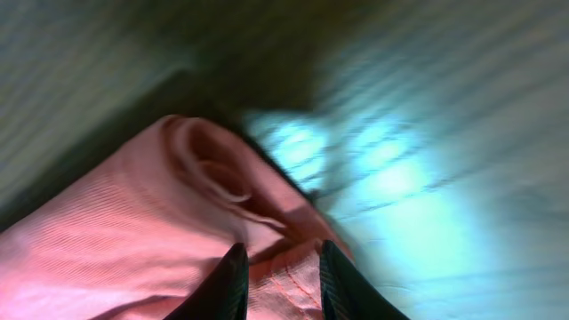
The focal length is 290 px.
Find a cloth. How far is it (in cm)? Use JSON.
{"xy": [116, 258], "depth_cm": 11.6}
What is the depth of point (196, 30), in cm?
7.1
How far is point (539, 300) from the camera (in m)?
0.130
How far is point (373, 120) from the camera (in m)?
0.083
